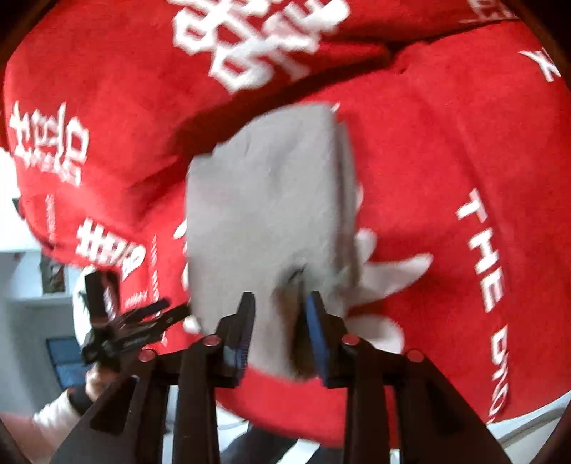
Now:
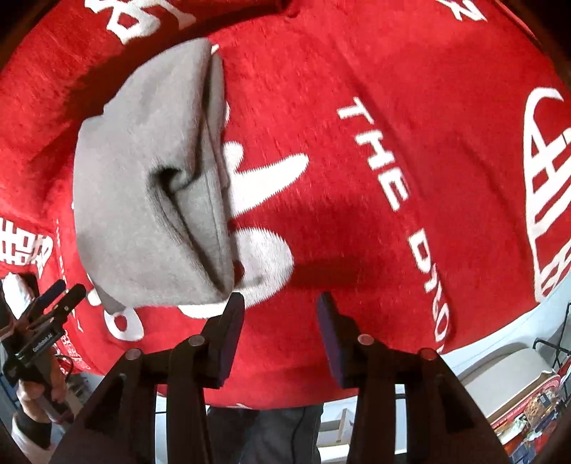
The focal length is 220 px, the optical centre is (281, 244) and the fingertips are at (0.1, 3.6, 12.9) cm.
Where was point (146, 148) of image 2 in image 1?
[280, 236]
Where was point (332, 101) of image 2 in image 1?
[452, 195]
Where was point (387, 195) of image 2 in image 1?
[485, 297]
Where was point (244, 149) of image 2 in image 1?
[375, 240]
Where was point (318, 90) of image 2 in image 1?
[440, 179]
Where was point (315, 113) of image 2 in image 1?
[438, 208]
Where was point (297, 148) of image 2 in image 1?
[423, 247]
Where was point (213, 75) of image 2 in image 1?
[345, 159]
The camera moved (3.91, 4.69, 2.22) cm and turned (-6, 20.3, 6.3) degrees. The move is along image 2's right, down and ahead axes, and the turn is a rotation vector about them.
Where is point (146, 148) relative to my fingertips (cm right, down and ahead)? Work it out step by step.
Same point in image 1: (280, 236)
Lens distortion: too large to triangulate
Estimated depth ≈ 12.5 cm
Right of the camera ≈ -9.7 cm
Down from the camera ≈ -6.9 cm
Offset = (right, down, depth) - fingertips = (-9.7, -6.9, 12.5) - (0.1, 3.6, 12.9) = (-9.8, -10.5, -0.4) cm
Would the fingertips close on that exact spot? no
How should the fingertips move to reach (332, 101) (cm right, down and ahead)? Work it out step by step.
Same point in image 1: (452, 195)
Lens distortion: too large to triangulate
Estimated depth ≈ 14.1 cm
Right of the camera ≈ 4.0 cm
Down from the camera ≈ -11.1 cm
Offset = (right, down, depth) - fingertips = (4.0, -11.1, 14.1) - (0.1, 3.6, 12.9) = (3.9, -14.7, 1.2) cm
Would the fingertips close on that exact spot? no
